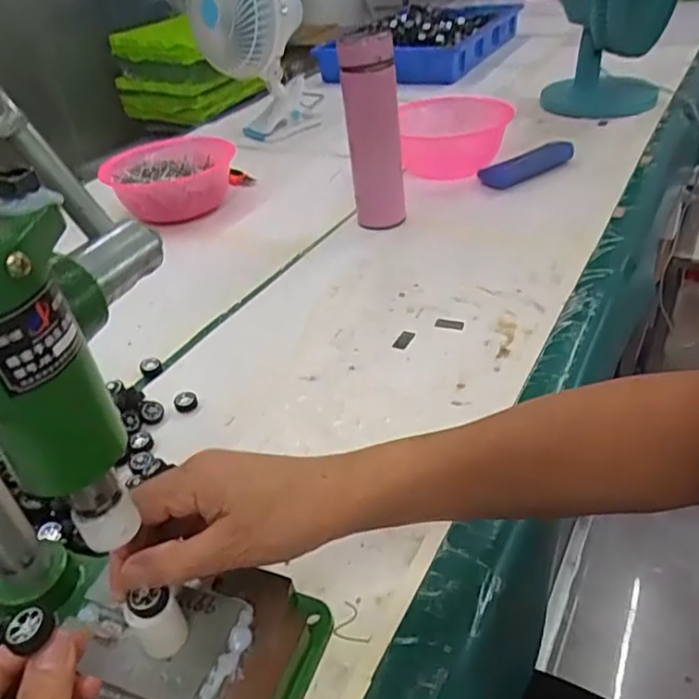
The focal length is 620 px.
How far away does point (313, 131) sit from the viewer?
1.15m

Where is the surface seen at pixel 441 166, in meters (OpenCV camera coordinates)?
(0.133, -0.264, 0.890)

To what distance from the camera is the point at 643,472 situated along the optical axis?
1.083 feet

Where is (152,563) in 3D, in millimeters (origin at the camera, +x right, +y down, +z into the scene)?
(-97, 106, 304)

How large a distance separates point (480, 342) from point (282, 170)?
0.58m

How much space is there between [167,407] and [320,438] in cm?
14.2

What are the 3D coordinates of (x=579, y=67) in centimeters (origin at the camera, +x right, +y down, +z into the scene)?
(44.1, -54.2, 118.1)

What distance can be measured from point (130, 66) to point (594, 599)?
83.80 inches

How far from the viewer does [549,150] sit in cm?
91.3

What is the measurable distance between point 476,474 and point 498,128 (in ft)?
2.29

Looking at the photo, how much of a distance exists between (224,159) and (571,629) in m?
0.95

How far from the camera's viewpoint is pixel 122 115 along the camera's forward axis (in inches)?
90.21

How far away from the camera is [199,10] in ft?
3.37

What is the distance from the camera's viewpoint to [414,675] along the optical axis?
34.3 cm

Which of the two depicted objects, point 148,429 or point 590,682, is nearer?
point 148,429

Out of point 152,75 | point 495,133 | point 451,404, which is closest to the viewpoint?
point 451,404

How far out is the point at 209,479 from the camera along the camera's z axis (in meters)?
0.31

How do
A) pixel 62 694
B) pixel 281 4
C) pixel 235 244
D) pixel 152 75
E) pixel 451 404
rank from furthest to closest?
pixel 152 75
pixel 281 4
pixel 235 244
pixel 451 404
pixel 62 694

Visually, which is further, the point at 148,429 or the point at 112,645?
the point at 148,429

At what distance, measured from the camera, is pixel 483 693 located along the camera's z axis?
35.3 cm

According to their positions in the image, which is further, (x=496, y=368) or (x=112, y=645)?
(x=496, y=368)

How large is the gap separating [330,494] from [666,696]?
3.482 ft

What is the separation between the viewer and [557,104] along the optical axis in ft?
3.71
